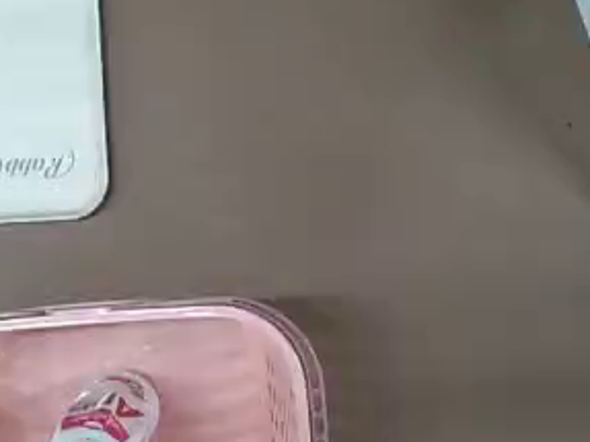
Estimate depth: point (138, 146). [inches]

26.2

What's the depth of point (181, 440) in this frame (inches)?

25.8

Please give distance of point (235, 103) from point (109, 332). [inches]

8.6

